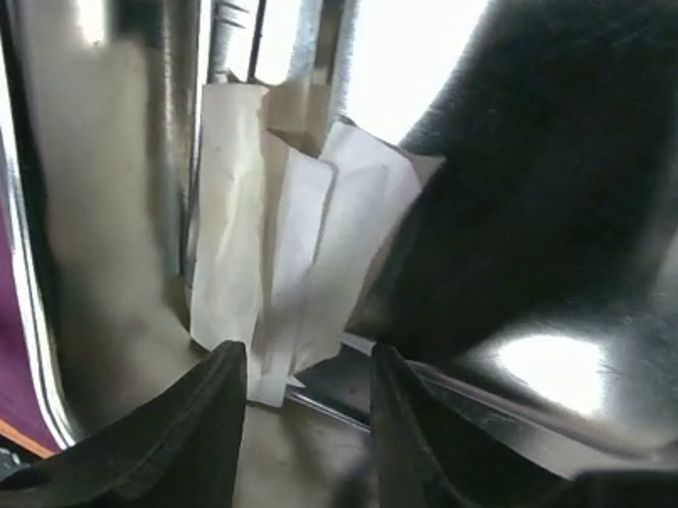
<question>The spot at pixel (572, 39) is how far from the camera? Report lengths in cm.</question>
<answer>approximately 10.1 centimeters</answer>
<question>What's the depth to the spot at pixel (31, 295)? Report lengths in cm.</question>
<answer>approximately 11.5 centimeters</answer>
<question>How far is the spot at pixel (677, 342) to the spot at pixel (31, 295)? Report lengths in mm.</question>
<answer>approximately 117 millimeters</answer>
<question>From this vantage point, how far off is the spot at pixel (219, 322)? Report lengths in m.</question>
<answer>approximately 0.158 meters</answer>
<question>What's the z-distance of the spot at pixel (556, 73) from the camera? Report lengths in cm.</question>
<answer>approximately 10.5 centimeters</answer>
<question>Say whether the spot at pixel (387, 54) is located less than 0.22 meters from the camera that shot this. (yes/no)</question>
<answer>yes</answer>
